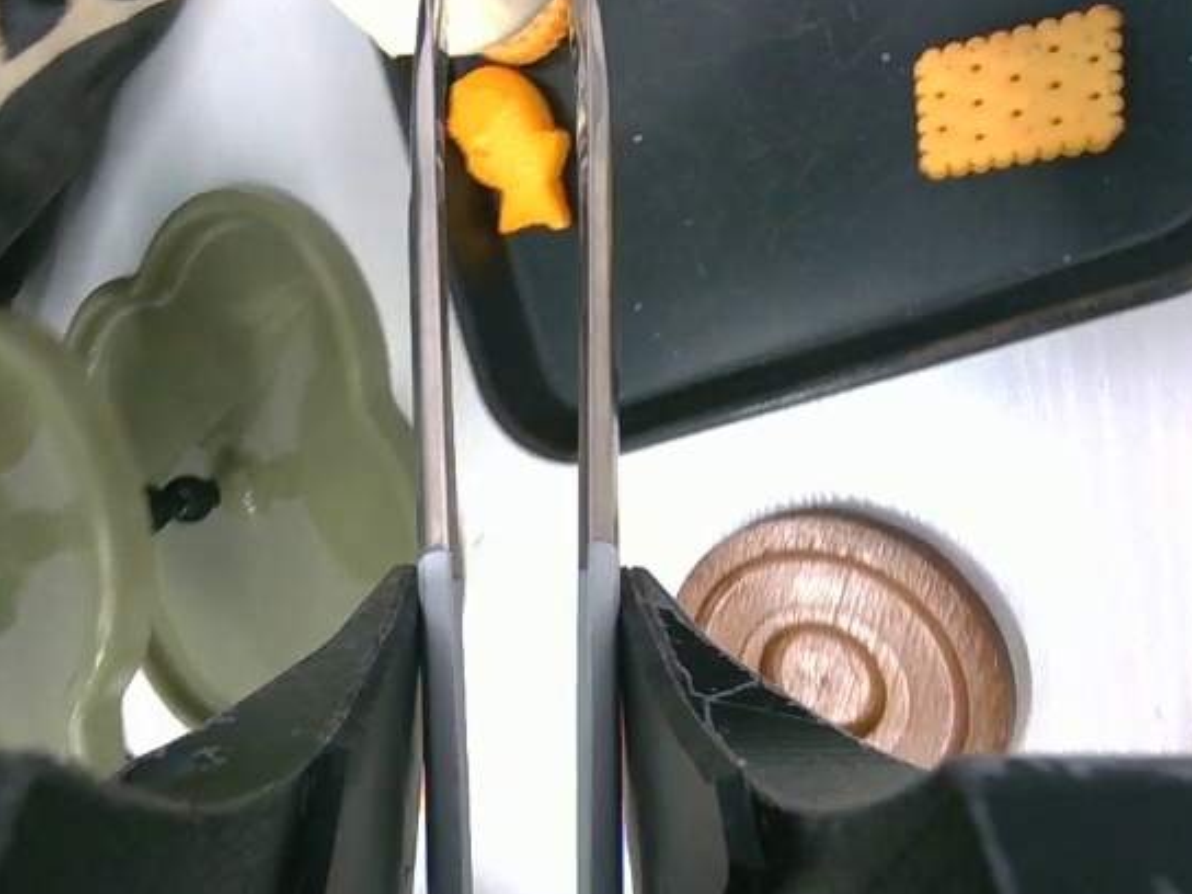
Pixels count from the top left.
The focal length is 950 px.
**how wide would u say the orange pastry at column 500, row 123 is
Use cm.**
3.5 centimetres

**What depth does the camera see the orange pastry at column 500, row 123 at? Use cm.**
31.9 centimetres

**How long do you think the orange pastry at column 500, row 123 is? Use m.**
0.061 metres

